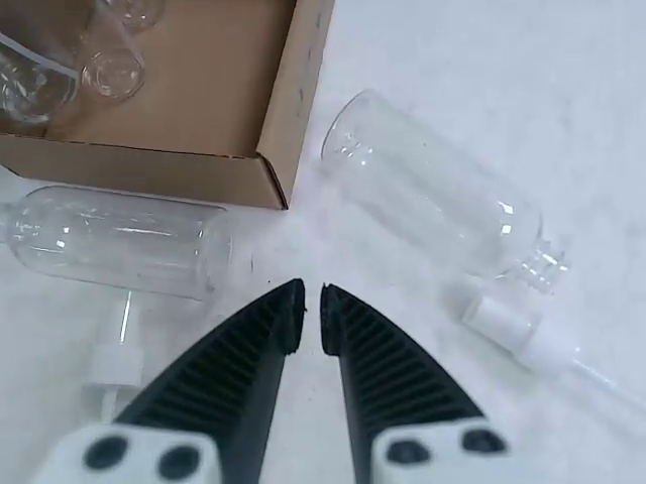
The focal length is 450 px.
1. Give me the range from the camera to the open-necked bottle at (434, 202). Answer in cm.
21.8 cm
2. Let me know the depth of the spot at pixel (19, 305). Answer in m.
0.222 m
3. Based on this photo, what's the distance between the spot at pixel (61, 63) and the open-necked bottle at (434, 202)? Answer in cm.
21.4 cm
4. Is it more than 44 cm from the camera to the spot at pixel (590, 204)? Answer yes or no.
no
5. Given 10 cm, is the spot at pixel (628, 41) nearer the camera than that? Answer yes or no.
no
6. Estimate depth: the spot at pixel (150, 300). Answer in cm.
21.6 cm
